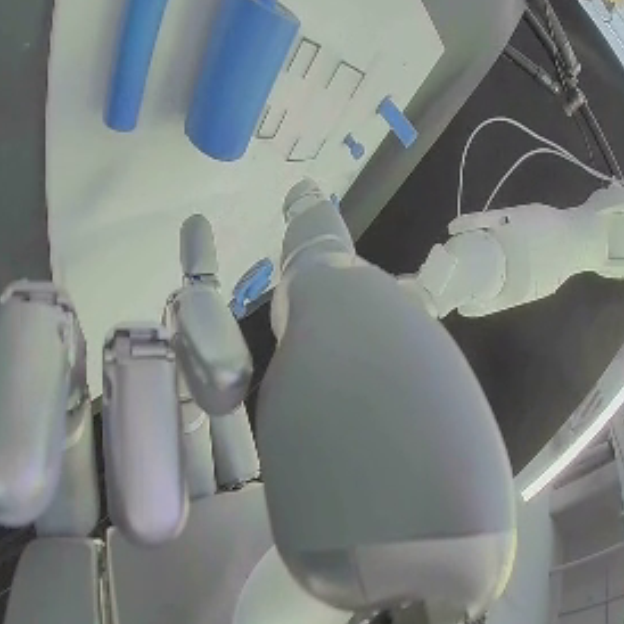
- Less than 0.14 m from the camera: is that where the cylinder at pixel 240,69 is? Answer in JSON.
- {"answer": true}
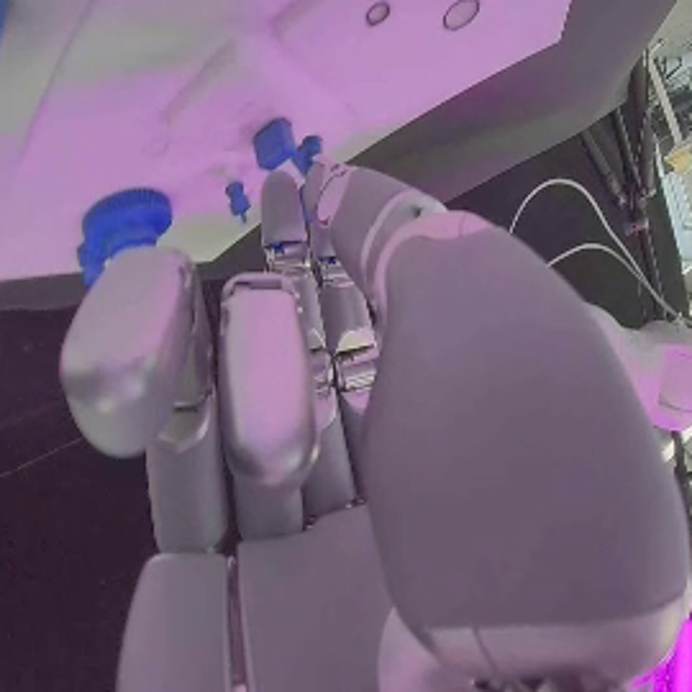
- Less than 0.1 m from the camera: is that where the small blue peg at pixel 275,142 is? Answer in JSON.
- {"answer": false}
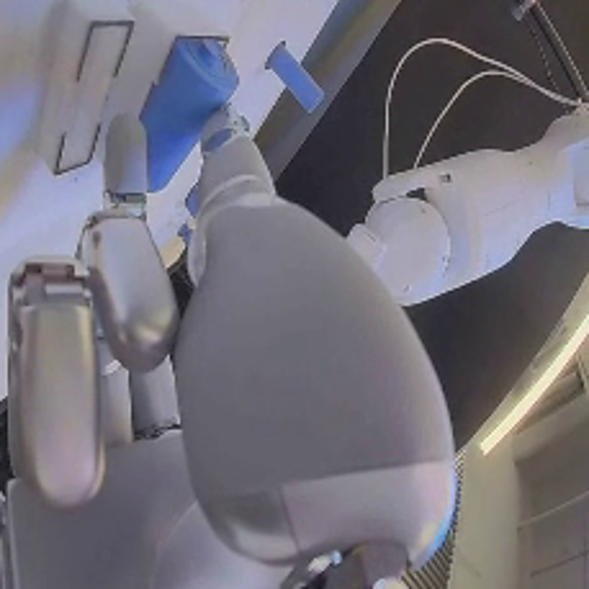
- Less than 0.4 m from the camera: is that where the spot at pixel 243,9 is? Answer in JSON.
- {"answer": true}
